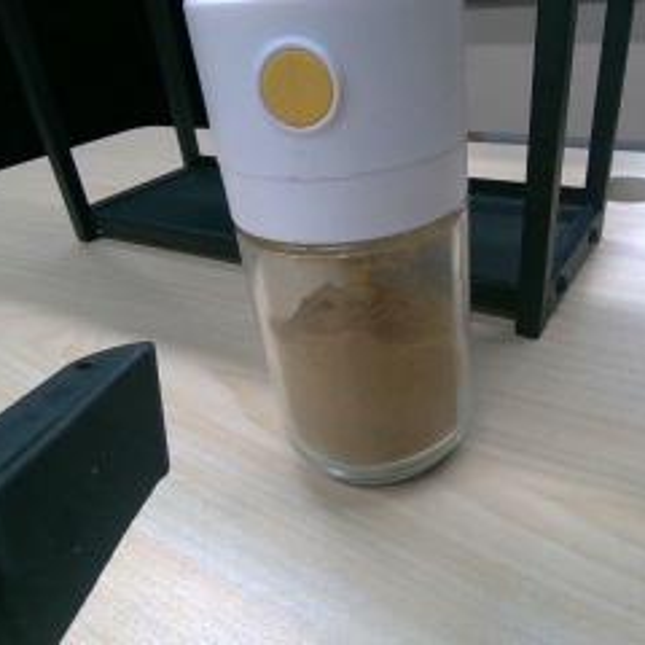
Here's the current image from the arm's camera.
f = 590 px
Give me the width of the yellow button near 296,81, please. (Unit: cm)
1.2
distance camera the yellow button near 296,81
(Unit: cm)
9.3
At what distance from the camera does the taller white-lidded jar near 331,73 appear, in cm?
9.2
Determine the distance from the taller white-lidded jar near 331,73 to the yellow button near 296,81. (Unit: cm)
0.6
